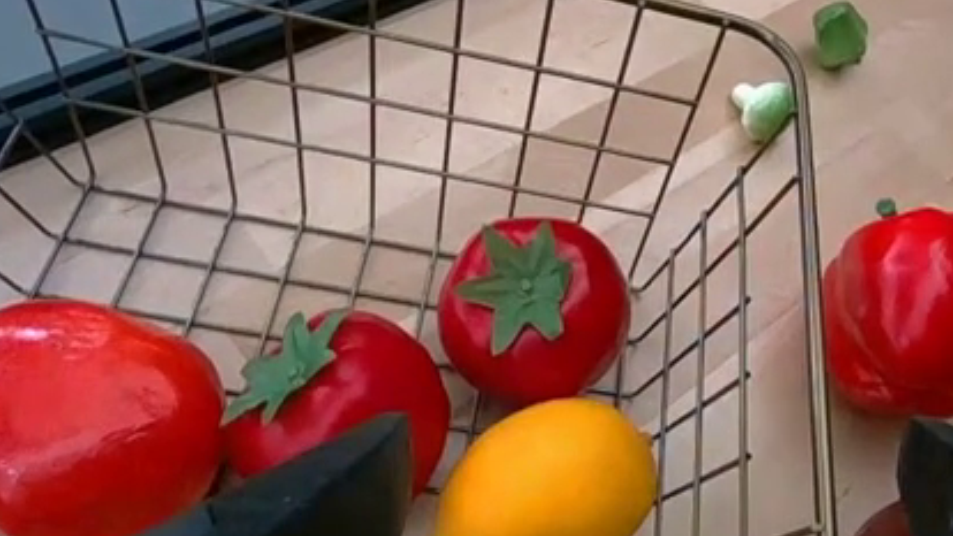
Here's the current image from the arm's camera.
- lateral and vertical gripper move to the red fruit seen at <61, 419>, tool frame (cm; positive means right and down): [-15.7, 3.9]
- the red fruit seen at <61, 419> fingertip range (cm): 18.4
